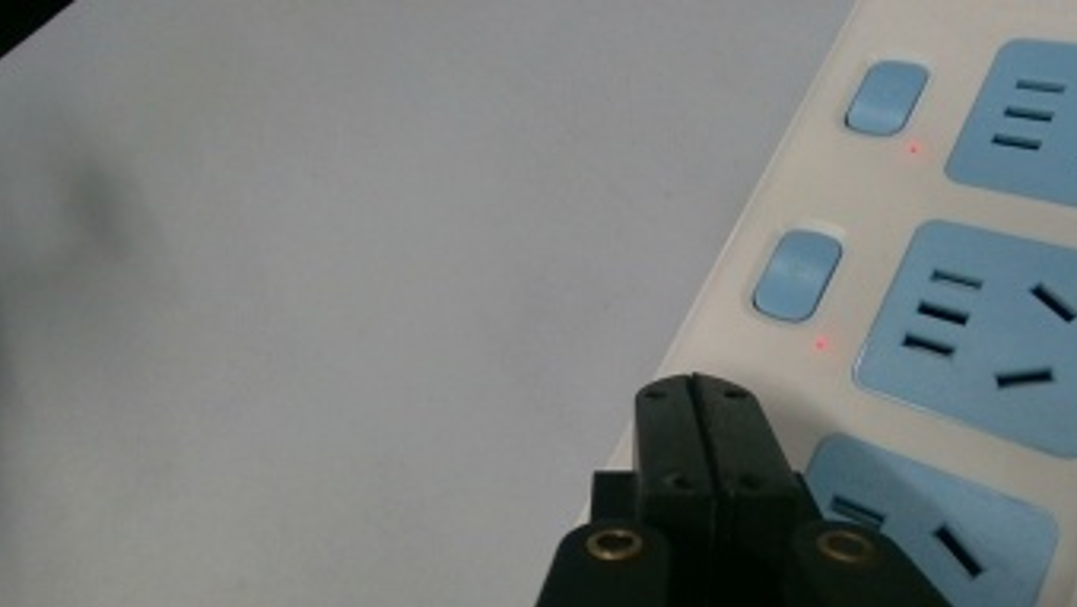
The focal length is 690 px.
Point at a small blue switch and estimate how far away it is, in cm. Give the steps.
Pixel: (805, 262)
Opposite edges: (769, 261), (825, 289)
Span in the image = √((825 − 769)² + (289 − 261)²) = 63 px
Actual span ≈ 1.1 cm
Depth = focal length × actual span ÷ span in the image = 690 × 1.1 ÷ 63 = 12.0 cm
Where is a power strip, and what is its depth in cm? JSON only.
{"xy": [938, 303], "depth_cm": 11.2}
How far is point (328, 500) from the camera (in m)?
0.173
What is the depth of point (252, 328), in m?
0.208
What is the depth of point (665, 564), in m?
0.069
